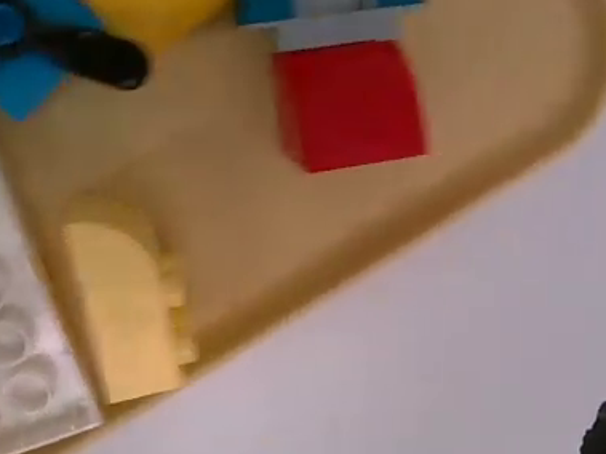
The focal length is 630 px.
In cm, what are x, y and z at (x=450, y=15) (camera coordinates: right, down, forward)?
(4.4, -6.3, 18.5)

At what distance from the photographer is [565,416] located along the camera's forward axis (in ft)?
0.766

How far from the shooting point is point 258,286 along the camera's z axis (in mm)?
191

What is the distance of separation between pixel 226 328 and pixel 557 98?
12.5 cm

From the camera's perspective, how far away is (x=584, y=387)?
23.2 cm

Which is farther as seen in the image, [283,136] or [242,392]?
[242,392]

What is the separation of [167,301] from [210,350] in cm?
3.7

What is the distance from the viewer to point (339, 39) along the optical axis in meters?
0.164

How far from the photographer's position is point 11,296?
0.163 m

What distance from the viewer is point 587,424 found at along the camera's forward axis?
0.777 feet

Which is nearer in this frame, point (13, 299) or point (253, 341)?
point (13, 299)

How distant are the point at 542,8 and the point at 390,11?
5.6 centimetres

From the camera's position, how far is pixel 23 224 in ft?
0.563

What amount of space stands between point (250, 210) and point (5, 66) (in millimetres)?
76

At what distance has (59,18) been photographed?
0.145 meters

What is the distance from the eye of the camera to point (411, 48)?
7.30 inches

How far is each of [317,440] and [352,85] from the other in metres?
0.122

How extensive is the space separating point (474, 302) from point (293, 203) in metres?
0.073

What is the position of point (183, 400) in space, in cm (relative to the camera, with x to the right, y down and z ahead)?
(-3.9, 5.6, 20.0)

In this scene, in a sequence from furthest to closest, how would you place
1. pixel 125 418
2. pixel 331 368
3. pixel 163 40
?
1. pixel 331 368
2. pixel 125 418
3. pixel 163 40

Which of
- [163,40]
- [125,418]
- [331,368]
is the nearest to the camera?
[163,40]

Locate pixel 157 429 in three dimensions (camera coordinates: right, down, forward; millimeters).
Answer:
(-47, 65, 200)

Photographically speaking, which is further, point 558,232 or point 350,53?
point 558,232
